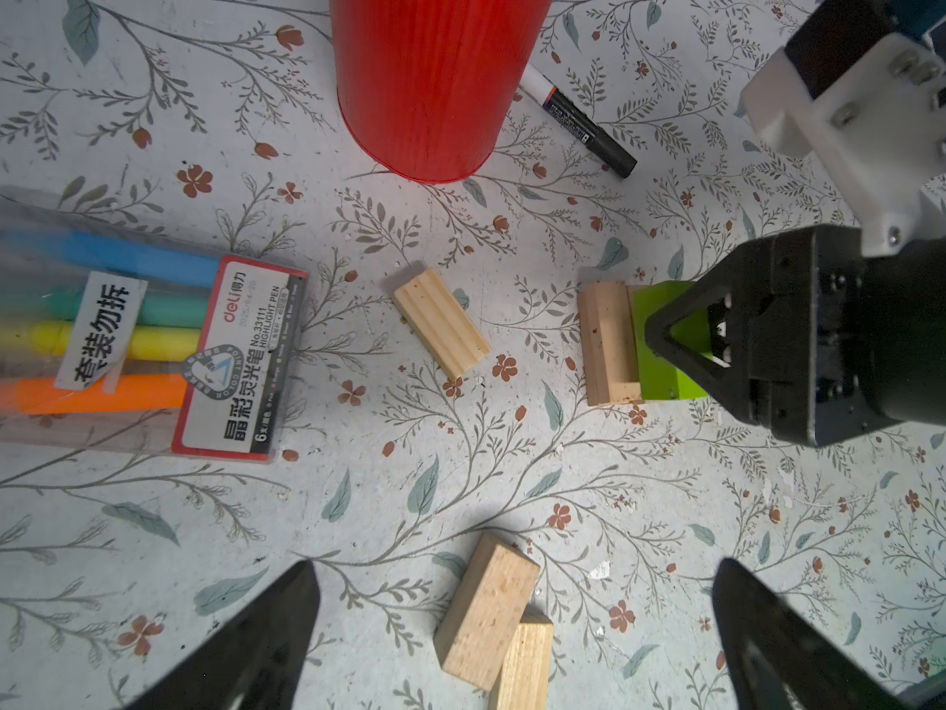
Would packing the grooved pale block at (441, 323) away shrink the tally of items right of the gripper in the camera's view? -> no
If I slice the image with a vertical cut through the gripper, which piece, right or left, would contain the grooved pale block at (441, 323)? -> left
